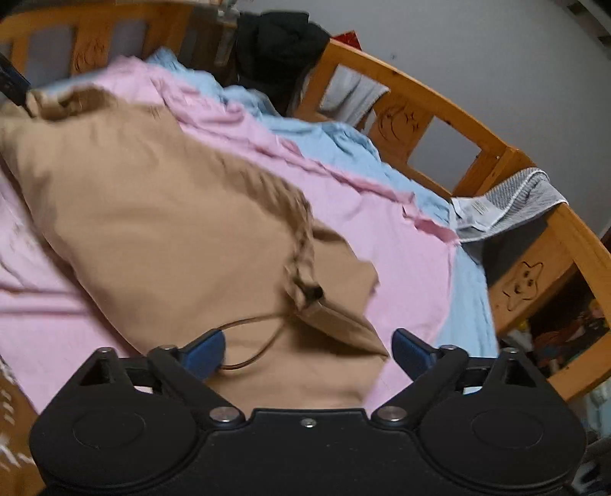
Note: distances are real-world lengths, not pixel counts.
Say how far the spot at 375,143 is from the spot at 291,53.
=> 513 mm.
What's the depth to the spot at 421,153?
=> 2016 mm.
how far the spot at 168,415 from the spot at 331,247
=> 310 mm.
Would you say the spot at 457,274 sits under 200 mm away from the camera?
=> No.
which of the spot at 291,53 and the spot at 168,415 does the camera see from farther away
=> The spot at 291,53.
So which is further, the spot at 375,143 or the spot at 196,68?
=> The spot at 196,68.
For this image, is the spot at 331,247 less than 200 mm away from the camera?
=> No.
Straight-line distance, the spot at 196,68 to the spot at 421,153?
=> 1757 mm.
